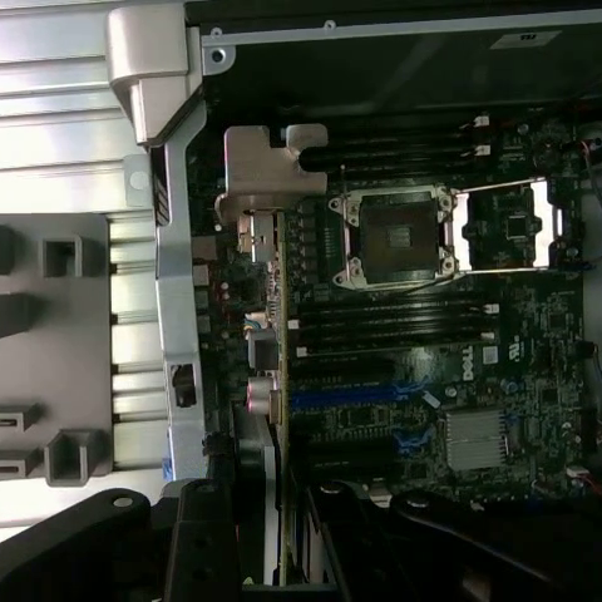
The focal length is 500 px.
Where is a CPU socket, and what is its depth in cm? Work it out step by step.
Pixel: (398, 228)
Opposite edges: (344, 241), (450, 234)
Size in pixels = sqrt((450 - 344)^2 + (241 - 234)^2) = 106 px
Actual size: about 8.0 cm
Depth = focal length * actual size / size in pixels = 500 * 8.0 / 106 = 37.7 cm
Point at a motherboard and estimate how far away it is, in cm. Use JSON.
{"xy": [398, 322], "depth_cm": 37.2}
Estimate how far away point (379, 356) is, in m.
0.38
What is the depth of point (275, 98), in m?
0.31
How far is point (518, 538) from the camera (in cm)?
8.7
